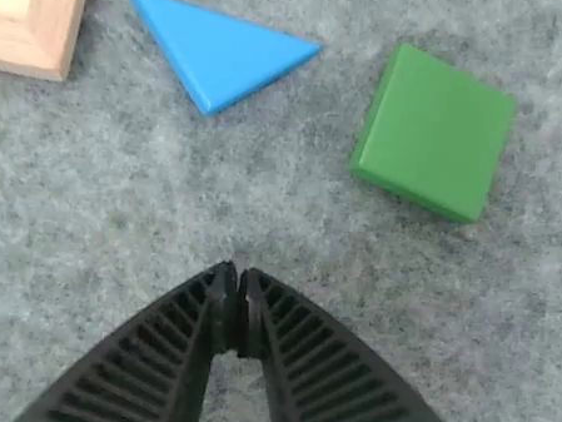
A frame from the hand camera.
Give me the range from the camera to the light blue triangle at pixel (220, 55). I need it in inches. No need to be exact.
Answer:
5 in.
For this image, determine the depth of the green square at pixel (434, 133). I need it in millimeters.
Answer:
143 mm.
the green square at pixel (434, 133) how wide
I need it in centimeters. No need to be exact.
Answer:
4 cm.
